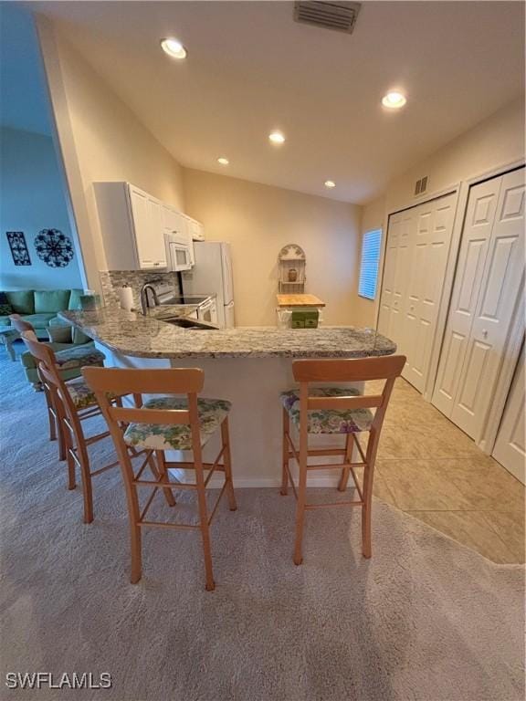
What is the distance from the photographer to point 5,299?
492 cm

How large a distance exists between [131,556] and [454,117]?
3710 mm

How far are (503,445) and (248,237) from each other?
16.1 feet

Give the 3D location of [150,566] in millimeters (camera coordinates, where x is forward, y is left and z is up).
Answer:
(1424, 580, -1110)

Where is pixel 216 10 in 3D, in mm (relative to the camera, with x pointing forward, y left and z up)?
(1547, 257, 1899)

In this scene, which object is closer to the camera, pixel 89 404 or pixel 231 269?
pixel 89 404

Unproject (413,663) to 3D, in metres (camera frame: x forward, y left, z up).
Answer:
(1.09, -0.59, -1.23)

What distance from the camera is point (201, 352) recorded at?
4.32ft

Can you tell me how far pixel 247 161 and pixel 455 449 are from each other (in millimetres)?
4380

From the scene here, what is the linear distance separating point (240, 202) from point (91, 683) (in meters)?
5.83

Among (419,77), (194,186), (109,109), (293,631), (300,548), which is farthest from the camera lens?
(194,186)

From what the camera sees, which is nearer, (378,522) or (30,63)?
(378,522)

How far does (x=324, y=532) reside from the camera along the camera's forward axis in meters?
1.60

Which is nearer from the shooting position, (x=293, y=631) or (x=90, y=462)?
(x=293, y=631)

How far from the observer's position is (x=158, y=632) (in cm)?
117

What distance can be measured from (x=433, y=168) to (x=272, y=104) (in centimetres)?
174

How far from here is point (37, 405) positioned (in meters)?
2.93

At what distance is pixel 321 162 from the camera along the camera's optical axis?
349 centimetres

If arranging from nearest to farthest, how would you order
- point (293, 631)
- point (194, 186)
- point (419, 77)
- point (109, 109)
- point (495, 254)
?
point (293, 631) < point (419, 77) < point (495, 254) < point (109, 109) < point (194, 186)

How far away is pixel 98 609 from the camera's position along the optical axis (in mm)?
1252

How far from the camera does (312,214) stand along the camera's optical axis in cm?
532

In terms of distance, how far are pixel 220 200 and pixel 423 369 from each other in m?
4.52

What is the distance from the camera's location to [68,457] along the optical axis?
74.0 inches
